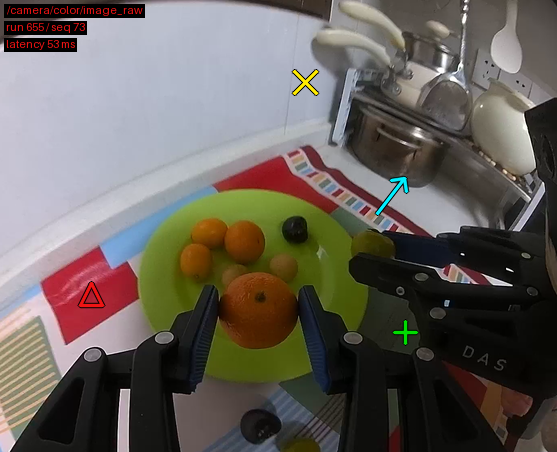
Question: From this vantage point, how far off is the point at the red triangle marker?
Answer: around 186 millimetres

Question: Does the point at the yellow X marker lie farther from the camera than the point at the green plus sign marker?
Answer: yes

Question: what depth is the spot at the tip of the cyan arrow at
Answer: around 401 millimetres

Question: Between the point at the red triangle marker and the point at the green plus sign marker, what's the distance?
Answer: around 315 millimetres

